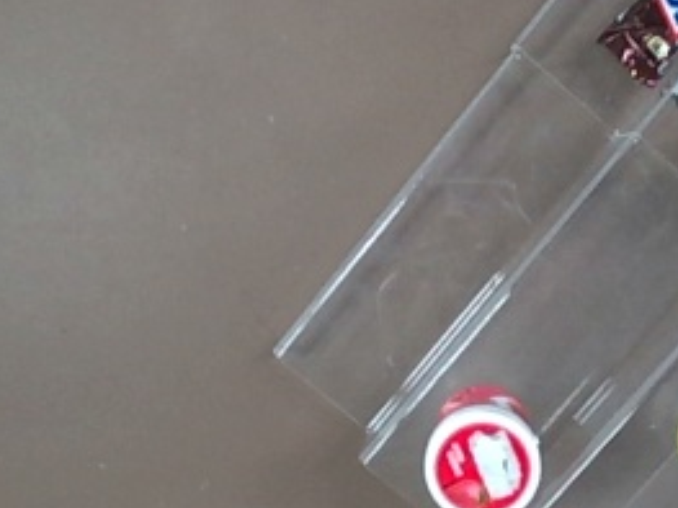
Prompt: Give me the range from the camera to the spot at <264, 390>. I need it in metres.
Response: 0.625 m

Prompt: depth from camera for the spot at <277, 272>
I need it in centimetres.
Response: 61.9 cm

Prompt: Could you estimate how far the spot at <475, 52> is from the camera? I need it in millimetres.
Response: 595 mm

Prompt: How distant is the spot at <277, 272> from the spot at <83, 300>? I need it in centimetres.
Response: 11.9 cm

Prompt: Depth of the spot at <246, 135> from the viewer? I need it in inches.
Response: 24.2 in

